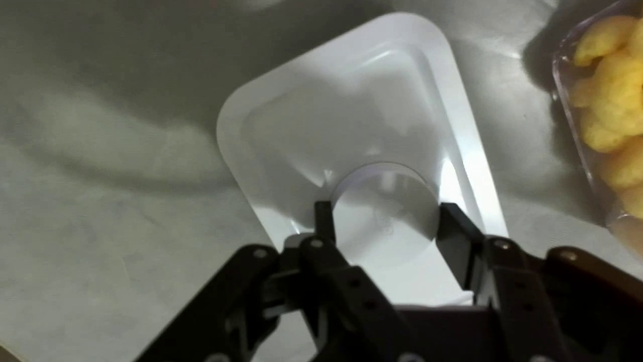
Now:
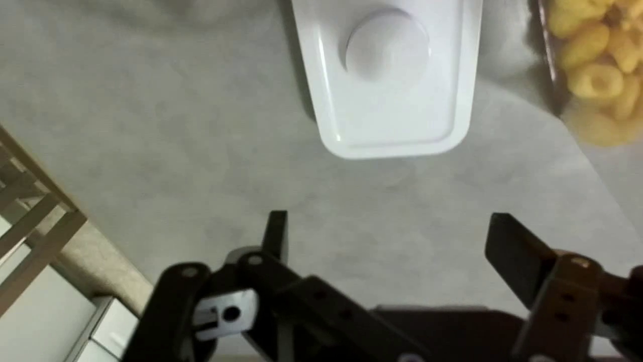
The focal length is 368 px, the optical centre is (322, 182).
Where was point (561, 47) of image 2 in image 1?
[604, 162]
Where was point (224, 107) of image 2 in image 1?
[209, 253]
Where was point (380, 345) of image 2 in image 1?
on the gripper
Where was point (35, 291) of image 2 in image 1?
out of view
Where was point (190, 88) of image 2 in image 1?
[166, 238]
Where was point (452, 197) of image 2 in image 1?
hidden
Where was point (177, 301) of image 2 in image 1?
on the gripper
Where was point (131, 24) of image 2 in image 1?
[92, 181]
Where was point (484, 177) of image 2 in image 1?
hidden
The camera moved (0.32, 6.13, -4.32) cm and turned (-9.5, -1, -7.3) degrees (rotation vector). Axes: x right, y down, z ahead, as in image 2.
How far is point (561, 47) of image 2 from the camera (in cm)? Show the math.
Match in image 1: (604, 162)
Lens distortion: small
With the camera's turn undone = (604, 162) rotated by (9.5, 1, 7.3) degrees = (623, 137)
Shift in y = 137 - 47 = 90 px
Pixels from centre = 137 - 182 = -45 px
Depth = (focal length · move down - pixels from centre · move ahead) / shift = (368 · 6.13 - (-45) · (-4.32)) / 90 = (2255.84 - 194.4) / 90 = 2061.44 / 90 = 22.9 cm
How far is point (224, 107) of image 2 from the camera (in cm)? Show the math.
Match in image 1: (209, 253)
Lens distortion: small
With the camera's turn undone = (209, 253) rotated by (9.5, 1, 7.3) degrees = (213, 177)
Shift in y = 177 - 107 = 70 px
Pixels from centre = 177 - 182 = -5 px
Depth = (focal length · move down - pixels from centre · move ahead) / shift = (368 · 6.13 - (-5) · (-4.32)) / 70 = (2255.84 - 21.6) / 70 = 2234.24 / 70 = 31.9 cm
